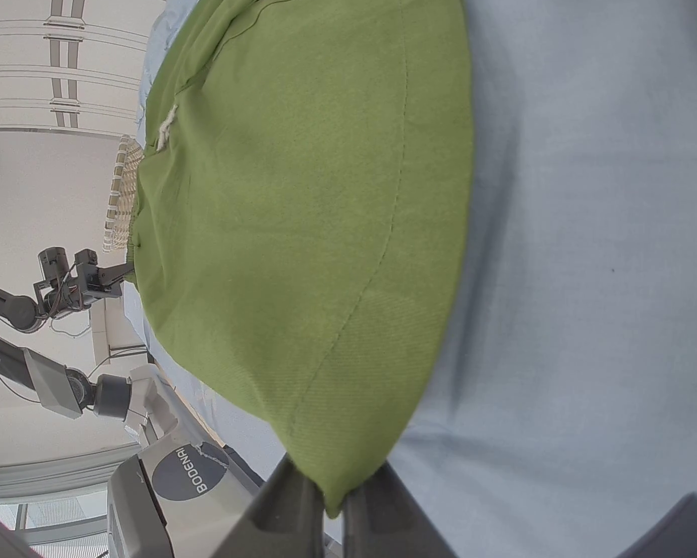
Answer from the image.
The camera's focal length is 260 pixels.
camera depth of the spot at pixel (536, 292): 58 mm
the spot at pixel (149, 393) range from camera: 344 mm
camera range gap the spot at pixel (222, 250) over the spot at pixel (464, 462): 69 mm
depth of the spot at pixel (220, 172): 136 mm
